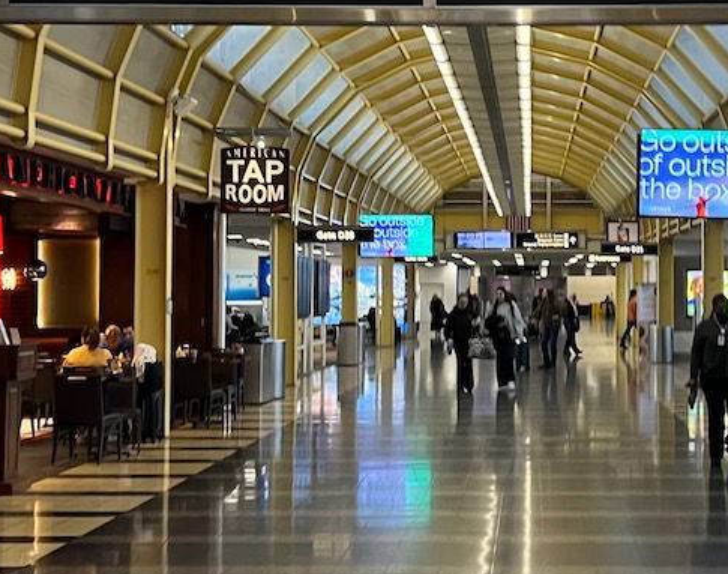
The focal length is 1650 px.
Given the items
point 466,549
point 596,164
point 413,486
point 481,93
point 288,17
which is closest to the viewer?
point 288,17

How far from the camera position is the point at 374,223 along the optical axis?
36.2m

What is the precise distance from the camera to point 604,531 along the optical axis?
458 inches

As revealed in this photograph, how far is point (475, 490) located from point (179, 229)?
9608 millimetres

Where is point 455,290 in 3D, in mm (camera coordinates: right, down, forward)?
(3410, 132, 61357)

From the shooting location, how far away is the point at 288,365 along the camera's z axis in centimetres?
2810

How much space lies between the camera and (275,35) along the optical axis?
21594mm

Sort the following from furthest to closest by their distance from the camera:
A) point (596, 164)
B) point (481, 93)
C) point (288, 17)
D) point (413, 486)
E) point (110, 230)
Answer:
point (596, 164) > point (481, 93) > point (110, 230) > point (413, 486) > point (288, 17)

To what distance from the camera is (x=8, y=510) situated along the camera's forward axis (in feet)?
43.4

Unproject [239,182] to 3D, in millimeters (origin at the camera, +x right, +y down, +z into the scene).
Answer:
(-1601, -1350, 21344)

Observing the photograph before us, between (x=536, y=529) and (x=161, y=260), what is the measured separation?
8.93 m

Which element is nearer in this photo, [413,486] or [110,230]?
[413,486]

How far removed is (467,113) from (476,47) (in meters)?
8.33

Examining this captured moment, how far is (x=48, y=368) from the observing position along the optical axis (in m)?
18.8

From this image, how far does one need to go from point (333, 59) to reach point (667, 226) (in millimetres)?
11183

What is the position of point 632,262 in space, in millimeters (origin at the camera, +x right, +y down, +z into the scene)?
(8665, -785, 52828)

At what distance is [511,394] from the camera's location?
86.0 feet

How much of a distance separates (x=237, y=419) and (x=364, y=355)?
1906cm

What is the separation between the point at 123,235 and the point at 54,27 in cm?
627

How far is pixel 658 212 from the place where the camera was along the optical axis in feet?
56.5

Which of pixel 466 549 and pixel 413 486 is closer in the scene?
pixel 466 549

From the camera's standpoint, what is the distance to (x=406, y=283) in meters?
57.4

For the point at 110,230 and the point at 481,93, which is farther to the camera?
the point at 481,93
